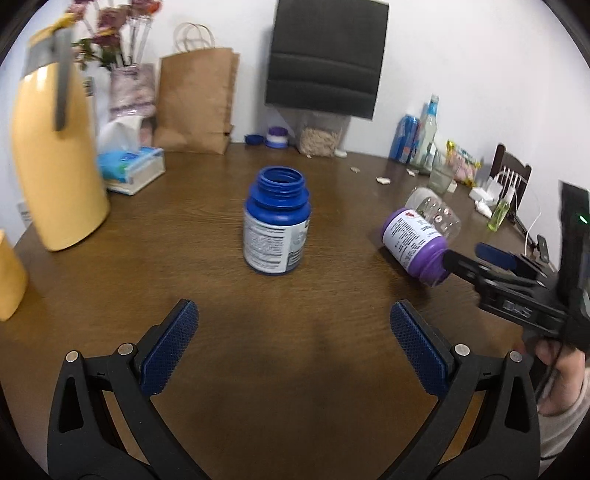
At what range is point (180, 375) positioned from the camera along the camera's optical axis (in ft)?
0.44

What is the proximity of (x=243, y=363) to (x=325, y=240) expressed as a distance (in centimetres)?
18.3

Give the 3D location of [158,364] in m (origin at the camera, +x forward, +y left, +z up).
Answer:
(0.063, 0.049, -0.047)

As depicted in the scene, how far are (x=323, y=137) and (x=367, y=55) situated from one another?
23.9cm

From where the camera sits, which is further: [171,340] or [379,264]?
[379,264]

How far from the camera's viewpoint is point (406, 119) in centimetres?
58.1

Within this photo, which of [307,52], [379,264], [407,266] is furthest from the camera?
[307,52]

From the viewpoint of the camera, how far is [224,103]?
1.434ft

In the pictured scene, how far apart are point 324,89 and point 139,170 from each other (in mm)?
402

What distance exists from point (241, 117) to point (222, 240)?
1.415ft

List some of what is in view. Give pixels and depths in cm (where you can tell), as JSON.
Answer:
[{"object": "purple bottle", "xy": [415, 242], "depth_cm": 23.0}, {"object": "clear container", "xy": [319, 139]}, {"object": "tall yellow jug", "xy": [55, 159]}, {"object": "clear cup", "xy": [437, 211]}, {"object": "tissue box", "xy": [129, 166], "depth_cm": 28.6}, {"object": "blue bottle", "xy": [277, 229], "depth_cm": 19.4}]

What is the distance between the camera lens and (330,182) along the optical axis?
0.44m

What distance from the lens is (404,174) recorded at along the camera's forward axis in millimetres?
578

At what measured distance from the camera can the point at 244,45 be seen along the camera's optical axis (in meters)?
0.41

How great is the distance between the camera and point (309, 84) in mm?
411

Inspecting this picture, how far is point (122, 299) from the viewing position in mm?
173

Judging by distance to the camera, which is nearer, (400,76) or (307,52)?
(307,52)

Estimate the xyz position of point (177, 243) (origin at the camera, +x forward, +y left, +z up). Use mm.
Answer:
(246, 138, -10)
